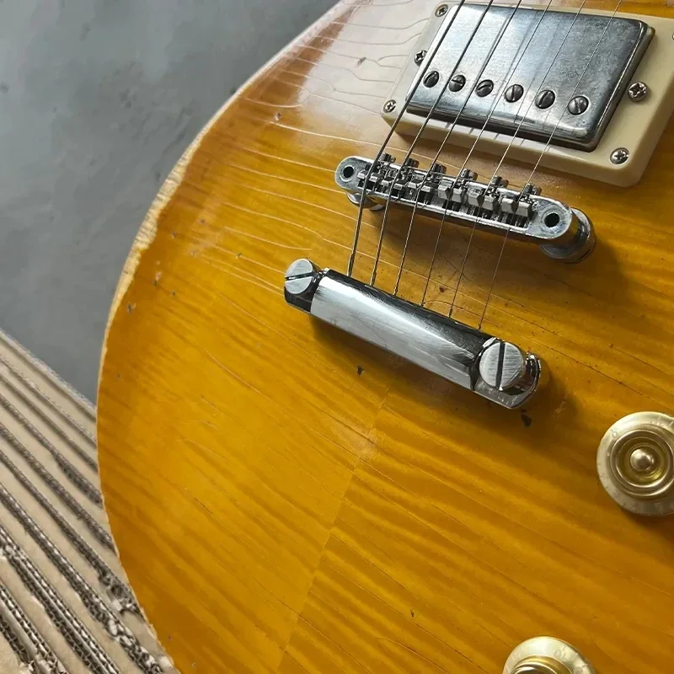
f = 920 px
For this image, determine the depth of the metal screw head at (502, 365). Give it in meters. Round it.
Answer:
Approx. 0.28 metres
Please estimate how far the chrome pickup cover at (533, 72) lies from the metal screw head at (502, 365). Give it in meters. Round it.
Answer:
Approx. 0.10 metres
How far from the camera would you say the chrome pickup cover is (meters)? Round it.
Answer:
Approx. 0.31 metres
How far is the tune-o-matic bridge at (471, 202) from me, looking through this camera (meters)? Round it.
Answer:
Approx. 0.31 metres
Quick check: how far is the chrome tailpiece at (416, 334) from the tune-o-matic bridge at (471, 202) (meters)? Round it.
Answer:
Approx. 0.05 metres
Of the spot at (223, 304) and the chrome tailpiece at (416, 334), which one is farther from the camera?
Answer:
The spot at (223, 304)
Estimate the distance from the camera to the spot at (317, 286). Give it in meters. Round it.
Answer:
Approx. 0.33 metres
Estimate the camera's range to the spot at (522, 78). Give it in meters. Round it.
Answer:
Approx. 0.31 metres
